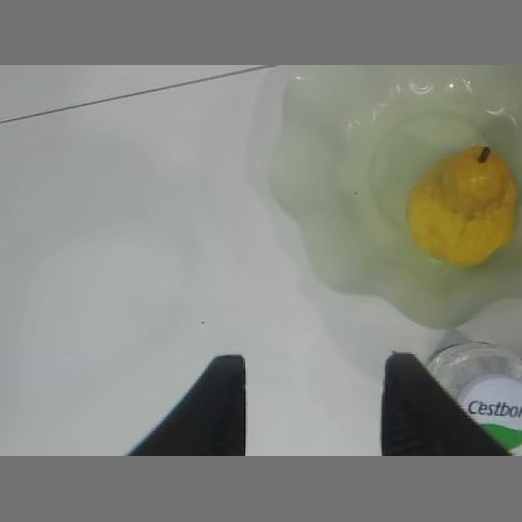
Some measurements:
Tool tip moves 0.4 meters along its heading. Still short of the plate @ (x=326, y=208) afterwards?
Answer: No
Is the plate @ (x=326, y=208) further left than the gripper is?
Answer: No
